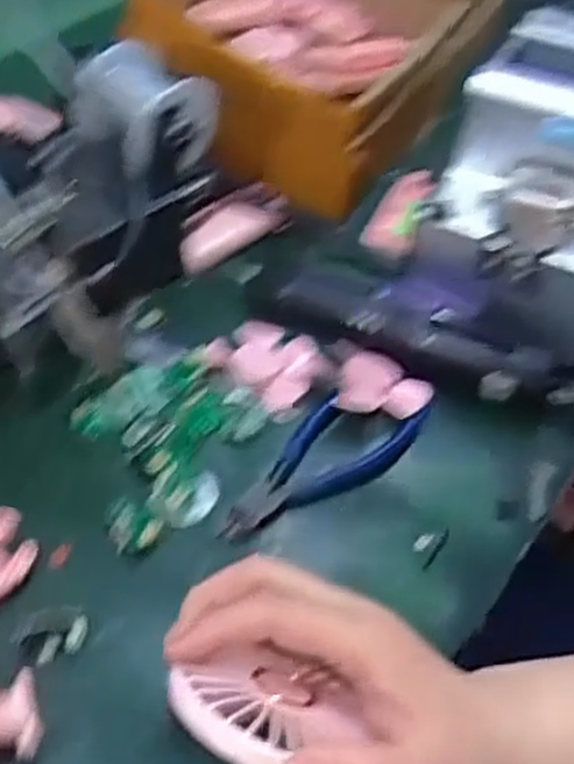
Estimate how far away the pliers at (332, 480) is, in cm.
51.5
